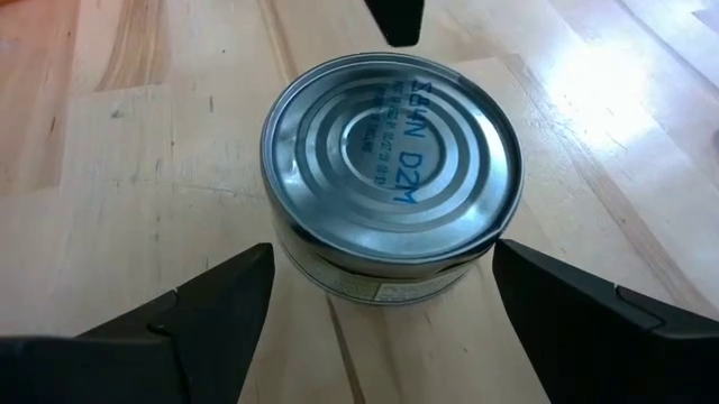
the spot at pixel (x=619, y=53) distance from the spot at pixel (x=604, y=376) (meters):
0.203
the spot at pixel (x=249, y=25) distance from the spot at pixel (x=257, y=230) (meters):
0.122
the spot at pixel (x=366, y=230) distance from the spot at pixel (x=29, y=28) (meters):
0.209
